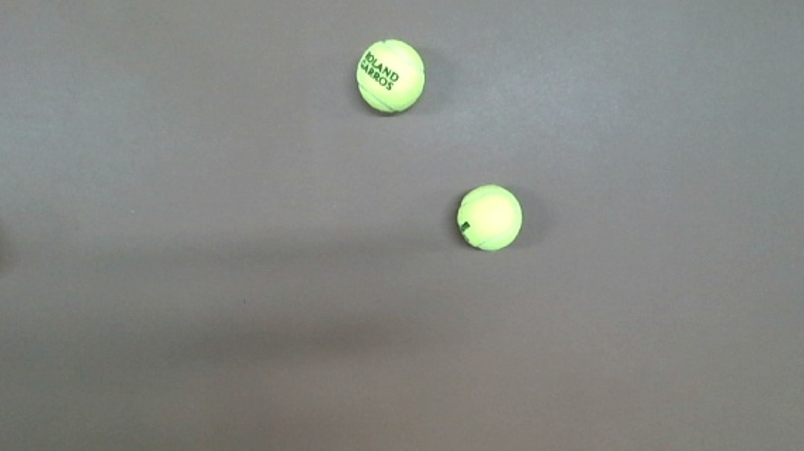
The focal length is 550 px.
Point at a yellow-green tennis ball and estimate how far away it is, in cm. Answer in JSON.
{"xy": [388, 69], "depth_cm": 52.0}
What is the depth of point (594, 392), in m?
0.65
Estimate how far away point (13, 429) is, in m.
0.67
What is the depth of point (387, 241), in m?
0.62
